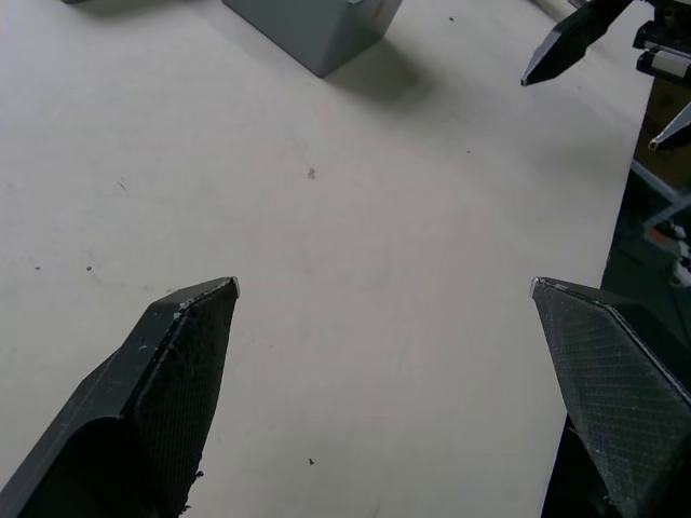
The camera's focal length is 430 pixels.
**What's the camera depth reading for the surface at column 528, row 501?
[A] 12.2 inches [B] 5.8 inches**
B

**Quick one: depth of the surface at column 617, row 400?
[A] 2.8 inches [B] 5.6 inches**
A

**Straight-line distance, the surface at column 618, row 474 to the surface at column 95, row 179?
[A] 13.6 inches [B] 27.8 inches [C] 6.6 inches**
C

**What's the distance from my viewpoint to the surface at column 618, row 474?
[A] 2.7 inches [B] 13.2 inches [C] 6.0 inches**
A

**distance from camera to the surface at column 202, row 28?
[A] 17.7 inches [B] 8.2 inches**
B

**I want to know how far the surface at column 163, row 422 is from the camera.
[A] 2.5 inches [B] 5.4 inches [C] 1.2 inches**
A

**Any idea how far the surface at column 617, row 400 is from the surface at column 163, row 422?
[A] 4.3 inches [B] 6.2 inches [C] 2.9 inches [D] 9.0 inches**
C

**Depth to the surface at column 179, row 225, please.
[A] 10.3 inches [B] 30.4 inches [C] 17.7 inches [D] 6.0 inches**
D

